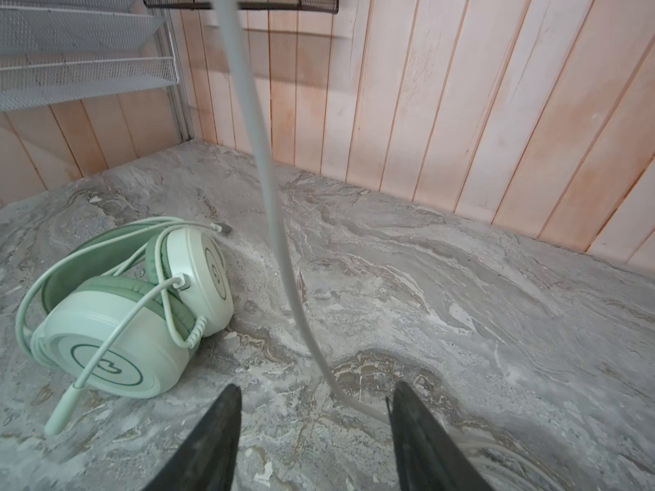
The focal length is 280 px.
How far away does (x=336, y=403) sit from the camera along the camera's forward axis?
23.9 centimetres

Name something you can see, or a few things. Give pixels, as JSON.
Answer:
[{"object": "white cord", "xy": [277, 213]}]

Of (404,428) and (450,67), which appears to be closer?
(404,428)

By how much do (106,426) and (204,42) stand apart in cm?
70.7

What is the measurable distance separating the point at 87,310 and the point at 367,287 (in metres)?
0.268

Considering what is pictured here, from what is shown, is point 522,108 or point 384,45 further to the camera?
point 384,45

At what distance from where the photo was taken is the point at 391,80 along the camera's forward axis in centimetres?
47.9

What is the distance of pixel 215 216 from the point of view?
439 millimetres

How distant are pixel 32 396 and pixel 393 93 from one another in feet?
1.918

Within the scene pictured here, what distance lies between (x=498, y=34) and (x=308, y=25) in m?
0.312

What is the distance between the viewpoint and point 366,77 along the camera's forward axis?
495mm

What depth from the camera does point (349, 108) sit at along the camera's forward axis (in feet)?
1.752

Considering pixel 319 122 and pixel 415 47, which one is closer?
pixel 415 47

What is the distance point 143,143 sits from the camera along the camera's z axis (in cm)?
67.9

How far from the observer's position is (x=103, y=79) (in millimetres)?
459

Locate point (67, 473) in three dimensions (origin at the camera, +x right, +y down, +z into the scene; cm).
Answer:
(-18.4, 15.2, 18.8)

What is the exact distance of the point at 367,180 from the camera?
58.4cm

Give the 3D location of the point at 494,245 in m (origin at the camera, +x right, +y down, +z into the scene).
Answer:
(0.250, 0.000, 0.426)
